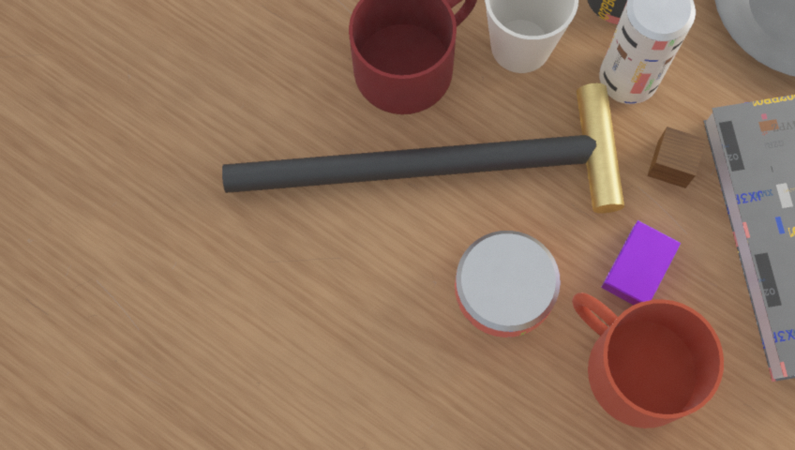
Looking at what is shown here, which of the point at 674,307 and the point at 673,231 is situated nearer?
the point at 674,307

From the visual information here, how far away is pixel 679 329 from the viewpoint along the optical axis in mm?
870

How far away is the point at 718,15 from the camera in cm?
97.0

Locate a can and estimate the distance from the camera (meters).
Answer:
[506, 283], 0.866 meters

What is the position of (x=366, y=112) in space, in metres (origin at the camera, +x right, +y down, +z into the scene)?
(-0.028, -0.100, 0.948)

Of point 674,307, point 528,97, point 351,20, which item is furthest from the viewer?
point 528,97

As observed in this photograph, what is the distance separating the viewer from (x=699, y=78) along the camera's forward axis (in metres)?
0.953

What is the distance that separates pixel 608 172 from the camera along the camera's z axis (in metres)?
0.901

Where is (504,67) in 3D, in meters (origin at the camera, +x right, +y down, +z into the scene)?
(0.096, -0.142, 0.954)

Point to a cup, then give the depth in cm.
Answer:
(527, 22), 96.6 cm

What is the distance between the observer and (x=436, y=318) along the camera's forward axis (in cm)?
89.5

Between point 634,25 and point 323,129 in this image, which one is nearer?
point 634,25

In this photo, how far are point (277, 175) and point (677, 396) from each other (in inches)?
14.94

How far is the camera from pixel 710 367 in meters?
0.833

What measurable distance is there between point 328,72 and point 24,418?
1.289 feet

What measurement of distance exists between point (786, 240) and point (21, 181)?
2.149 ft

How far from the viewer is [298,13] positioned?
0.976m

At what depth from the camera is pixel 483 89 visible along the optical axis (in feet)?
3.125

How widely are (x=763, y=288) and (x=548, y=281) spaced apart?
0.175 meters
